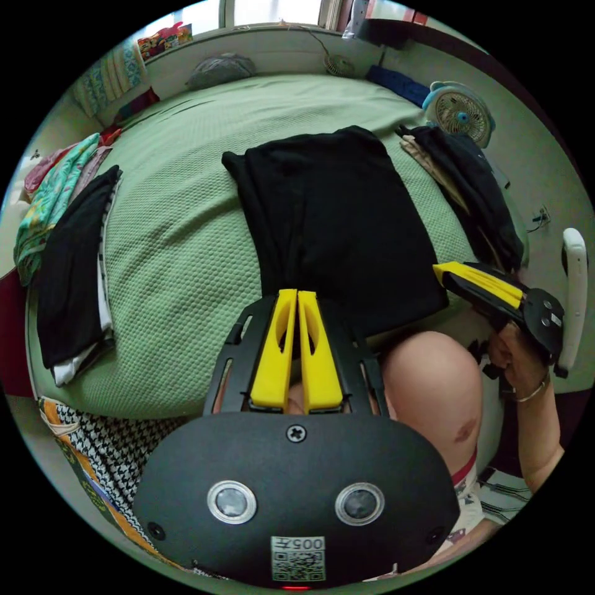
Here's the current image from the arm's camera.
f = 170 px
<question>What depth does the camera see point <212, 248> at, in centimetres?</question>
<answer>21 cm.</answer>
<question>Kindly provide the distance between point <436, 279> and point <284, 283>. In centimetres, please.</question>
<answer>23 cm.</answer>
<question>What's the depth of point <284, 283> in this frame, in centimetres?</question>
<answer>20 cm.</answer>
<question>Is point <427, 289> in excess of 47 cm from the lens? Return a boolean.</question>
<answer>False</answer>
<question>please estimate depth for point <245, 185>
In centimetres, please.</question>
<answer>21 cm.</answer>
